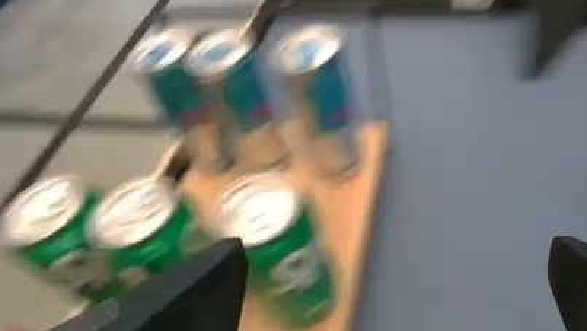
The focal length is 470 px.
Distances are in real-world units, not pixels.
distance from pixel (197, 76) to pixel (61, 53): 214.7 centimeters
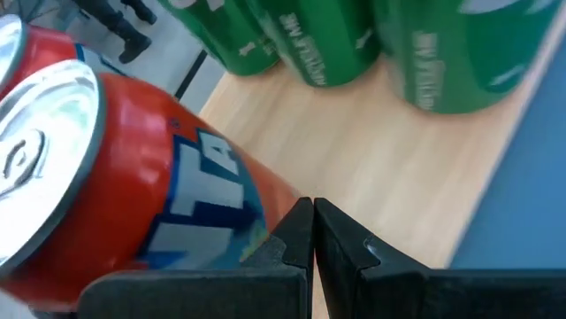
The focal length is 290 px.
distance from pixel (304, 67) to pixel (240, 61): 5.3 centimeters
